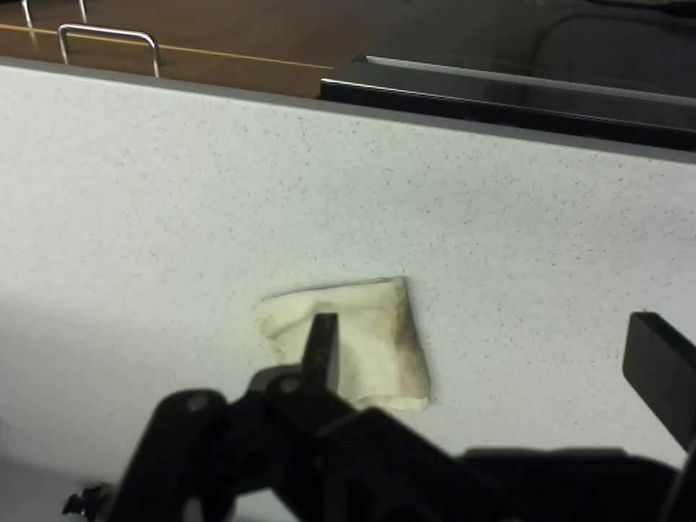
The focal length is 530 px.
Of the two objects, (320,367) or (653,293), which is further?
(653,293)

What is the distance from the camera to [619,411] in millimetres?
494

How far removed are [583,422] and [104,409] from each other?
1.860 feet

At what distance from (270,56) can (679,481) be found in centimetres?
58.4

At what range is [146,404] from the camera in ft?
2.173

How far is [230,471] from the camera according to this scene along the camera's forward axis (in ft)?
0.373

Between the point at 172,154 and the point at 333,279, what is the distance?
0.176m

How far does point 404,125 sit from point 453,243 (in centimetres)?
10.7

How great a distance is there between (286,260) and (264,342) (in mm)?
111

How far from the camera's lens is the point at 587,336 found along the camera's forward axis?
458 millimetres

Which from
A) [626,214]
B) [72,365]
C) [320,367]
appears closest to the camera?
[320,367]

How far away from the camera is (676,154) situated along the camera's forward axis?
14.71 inches

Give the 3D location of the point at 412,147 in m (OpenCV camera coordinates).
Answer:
(0.050, -0.087, 0.406)

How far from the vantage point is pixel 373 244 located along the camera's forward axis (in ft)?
1.516

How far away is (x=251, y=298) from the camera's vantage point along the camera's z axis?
20.83 inches

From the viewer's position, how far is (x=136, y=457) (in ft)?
0.315

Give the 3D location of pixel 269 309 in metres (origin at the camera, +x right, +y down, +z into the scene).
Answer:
(-0.075, 0.047, 0.518)

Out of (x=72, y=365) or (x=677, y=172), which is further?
(x=72, y=365)

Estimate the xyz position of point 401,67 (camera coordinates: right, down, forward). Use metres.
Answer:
(0.051, -0.185, 0.505)

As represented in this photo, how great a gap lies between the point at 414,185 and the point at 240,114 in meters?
0.149

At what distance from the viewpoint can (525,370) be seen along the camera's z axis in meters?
0.495

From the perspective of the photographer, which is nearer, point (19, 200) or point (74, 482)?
point (19, 200)

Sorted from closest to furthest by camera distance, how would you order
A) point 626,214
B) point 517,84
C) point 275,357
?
1. point 626,214
2. point 517,84
3. point 275,357
